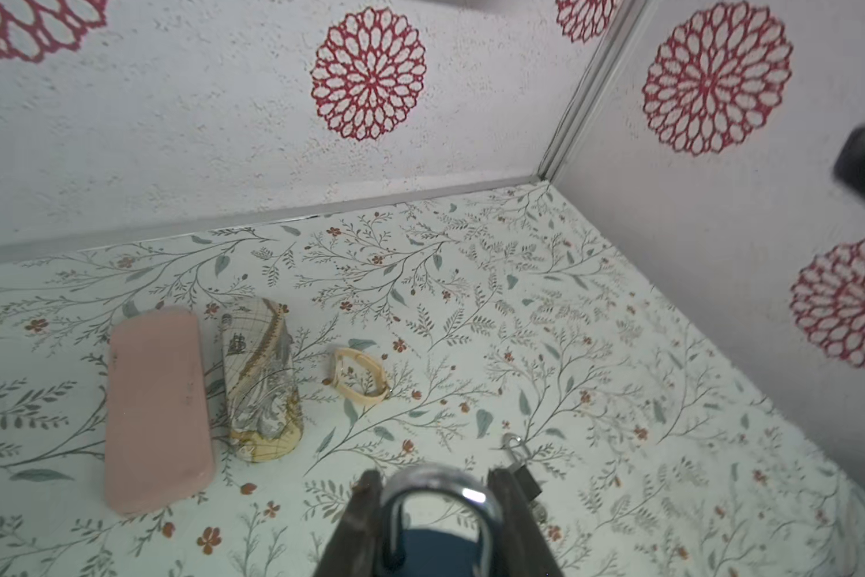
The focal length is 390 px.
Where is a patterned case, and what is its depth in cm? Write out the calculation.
Position in the image: (262, 377)
Edges: (249, 298), (270, 459)
Size in the image = sqrt((270 - 249)^2 + (459 - 298)^2) = 162 px
True size: about 15.6 cm
Distance from the camera = focal length * true size / size in the image = 390 * 15.6 / 162 = 37.6 cm
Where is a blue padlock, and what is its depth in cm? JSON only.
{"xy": [429, 551], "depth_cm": 7.2}
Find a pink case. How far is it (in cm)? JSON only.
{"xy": [157, 407], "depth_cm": 32.1}
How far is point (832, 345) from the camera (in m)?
0.56
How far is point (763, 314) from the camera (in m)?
0.62
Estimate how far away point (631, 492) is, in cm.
42.4
